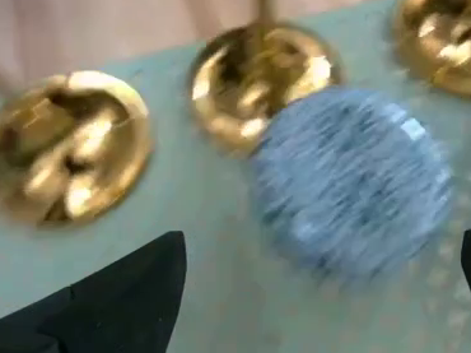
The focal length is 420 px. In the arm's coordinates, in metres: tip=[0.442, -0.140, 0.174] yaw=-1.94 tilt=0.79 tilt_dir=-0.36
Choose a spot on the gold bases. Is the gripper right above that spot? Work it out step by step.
Gold bases: pixel (69, 147)
Where the gripper would land: (334, 263)
Gap right in the image ≈ -0.098 m
Gap up in the image ≈ 0.050 m
Image right, in the arm's axes = (cos(yaw), sin(yaw)) = (cos(-1.94), sin(-1.94)) = (-0.361, -0.933)
Image up, in the arm's axes = (-sin(yaw), cos(yaw)) = (0.933, -0.361)
Move = gap right · image right + gap up · image up = -0.098 · (-0.361, -0.933) + 0.050 · (0.933, -0.361) = (0.082, 0.073) m
Target = tip + move = (0.442, -0.140) + (0.082, 0.073) = (0.524, -0.067) m
Length of the move = √(0.082² + 0.073²) = 0.110 m
Lined up (within 0.02 m)? 0.110 ≥ 0.02, so no
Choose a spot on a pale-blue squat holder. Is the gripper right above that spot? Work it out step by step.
Pale-blue squat holder: pixel (350, 191)
Where the gripper would land: (334, 263)
Gap right in the image ≈ 0.005 m
Gap up in the image ≈ 0.020 m
Image right, in the arm's axes = (cos(yaw), sin(yaw)) = (cos(-1.94), sin(-1.94)) = (-0.361, -0.933)
Image up, in the arm's axes = (-sin(yaw), cos(yaw)) = (0.933, -0.361)
Move = gap right · image right + gap up · image up = 0.005 · (-0.361, -0.933) + 0.020 · (0.933, -0.361) = (0.017, -0.012) m
Target = tip + move = (0.442, -0.140) + (0.017, -0.012) = (0.459, -0.152) m
Length of the move = √(0.017² + (-0.012)²) = 0.021 m
Lined up (within 0.02 m)? 0.021 ≥ 0.02, so no
